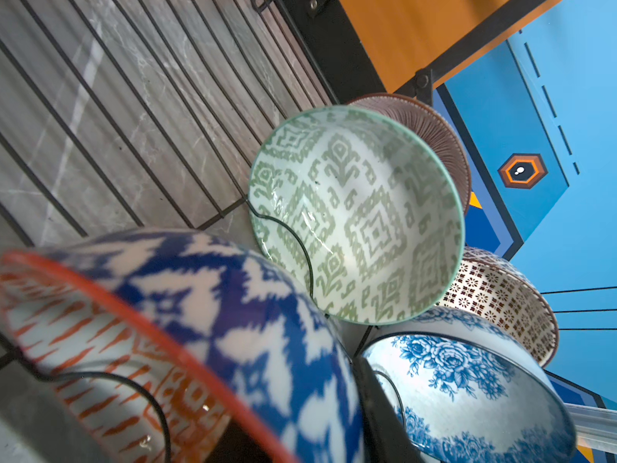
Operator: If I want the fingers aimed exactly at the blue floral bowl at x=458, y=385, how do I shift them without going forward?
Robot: The sideways and vertical offset from the gripper's axis to the blue floral bowl at x=458, y=385 is 0.111 m to the right and 0.108 m down.
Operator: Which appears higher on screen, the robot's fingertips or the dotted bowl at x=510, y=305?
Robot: In the camera image, the dotted bowl at x=510, y=305 appears higher than the robot's fingertips.
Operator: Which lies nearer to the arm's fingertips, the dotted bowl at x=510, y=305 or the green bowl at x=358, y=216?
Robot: From the fingertips, the nearer of the dotted bowl at x=510, y=305 and the green bowl at x=358, y=216 is the green bowl.
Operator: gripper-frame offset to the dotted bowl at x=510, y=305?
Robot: Using the gripper's own axes, the move from the fingertips to the dotted bowl at x=510, y=305 is 0.144 m to the right, 0.049 m down and 0.083 m forward.
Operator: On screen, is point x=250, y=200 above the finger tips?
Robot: Yes.
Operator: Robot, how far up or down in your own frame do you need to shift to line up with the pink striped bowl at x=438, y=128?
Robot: The up/down move of the end effector in its own frame that lines it up with the pink striped bowl at x=438, y=128 is 0.066 m up.
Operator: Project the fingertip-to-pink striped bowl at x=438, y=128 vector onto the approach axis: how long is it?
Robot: Projected onto the approach axis, the distance from the fingertips to the pink striped bowl at x=438, y=128 comes to 0.096 m.
